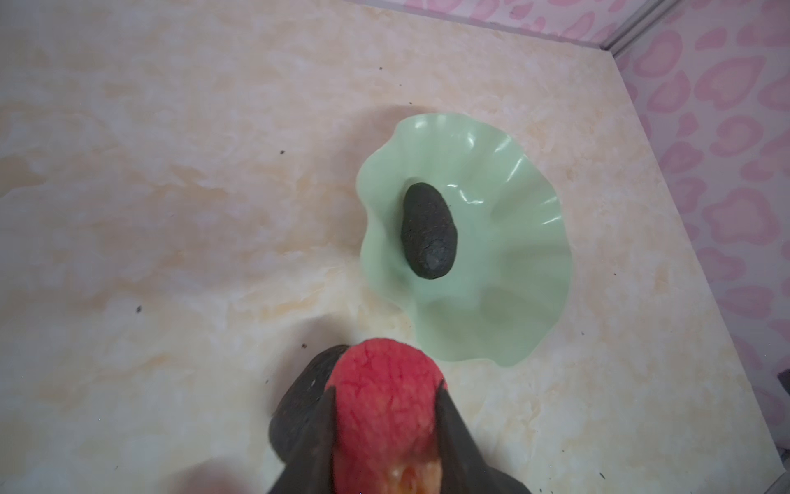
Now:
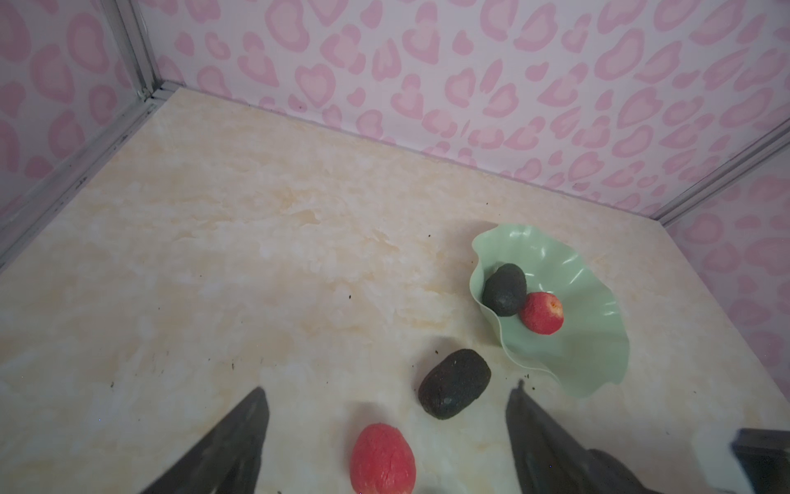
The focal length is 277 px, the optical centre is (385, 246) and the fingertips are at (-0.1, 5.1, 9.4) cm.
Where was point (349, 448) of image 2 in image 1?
out of view
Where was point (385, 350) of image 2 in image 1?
[218, 374]
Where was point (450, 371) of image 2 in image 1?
[303, 403]
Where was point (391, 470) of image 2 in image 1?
out of view
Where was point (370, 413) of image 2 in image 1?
[205, 477]
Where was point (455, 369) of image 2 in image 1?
[307, 400]
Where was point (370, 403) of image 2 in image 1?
[202, 464]
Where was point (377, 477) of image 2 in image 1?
out of view
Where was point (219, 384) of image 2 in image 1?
out of view
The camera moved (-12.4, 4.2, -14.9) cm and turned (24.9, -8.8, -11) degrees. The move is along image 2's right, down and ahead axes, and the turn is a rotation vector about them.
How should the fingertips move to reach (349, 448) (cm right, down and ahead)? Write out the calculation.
Same point in image 1: out of view, so can't triangulate
Depth by eye ~ 26.8 cm
Right of the camera ~ -3.5 cm
Down from the camera ~ 18.3 cm
From the fingertips = (right, down, depth) - fingertips = (-3.5, 18.3, 26.8) - (-0.1, 5.1, 9.4) = (-3.4, 13.2, 17.4) cm
Between the fingers? no
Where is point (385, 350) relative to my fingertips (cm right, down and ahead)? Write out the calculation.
Same point in image 1: (218, 374)
Lens distortion: small
Without the rotation = (218, 374) rotated by (-24.9, 8.8, 11) degrees = (190, 499)
Disparity in x = 190 - 385 = -195 px
Pixels from centre = 190 - 385 = -195 px
Depth = (focal length * move right - pixels from centre * move ahead) / disparity = (277 * (-12.4) - (-195) * (-14.9)) / (-195) = (-3434.8 - 2905.5) / (-195) = -6340.3 / (-195) = 32.5 cm
Right of the camera ~ 0.0 cm
Down from the camera ~ 11.4 cm
From the fingertips = (right, down, depth) - fingertips = (0.0, 11.4, 32.5) - (-0.1, 5.1, 9.4) = (0.1, 6.3, 23.1) cm
Between the fingers? no
